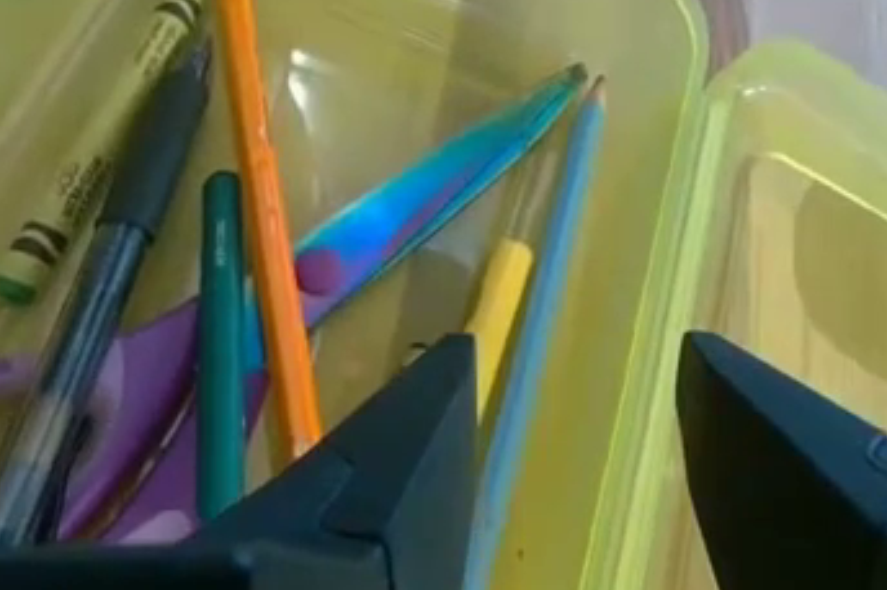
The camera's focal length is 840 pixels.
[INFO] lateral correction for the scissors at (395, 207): left
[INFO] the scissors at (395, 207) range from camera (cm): 18.4
